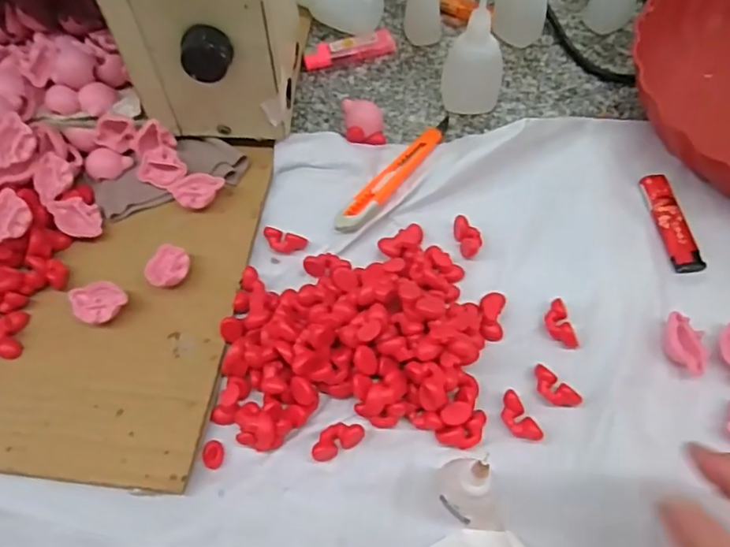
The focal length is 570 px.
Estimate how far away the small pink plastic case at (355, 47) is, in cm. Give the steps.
Endpoints: (302, 61), (394, 40)
Physical span ≈ 8.1 cm
Apparent span = sqrt((394 - 302)^2 + (61 - 40)^2) = 94 px
Depth = focal length * physical span / apparent span = 570 * 8.1 / 94 = 49.1 cm
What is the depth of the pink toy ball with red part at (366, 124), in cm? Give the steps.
Endpoints: (363, 99), (363, 143)
Physical span ≈ 3.4 cm
Apparent span = 143 - 99 = 44 px
Depth = focal length * physical span / apparent span = 570 * 3.4 / 44 = 44.0 cm
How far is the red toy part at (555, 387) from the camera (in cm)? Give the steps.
Endpoints: (534, 368), (579, 405)
Physical span ≈ 3.5 cm
Apparent span = sqrt((579 - 534)^2 + (405 - 368)^2) = 58 px
Depth = focal length * physical span / apparent span = 570 * 3.5 / 58 = 34.4 cm
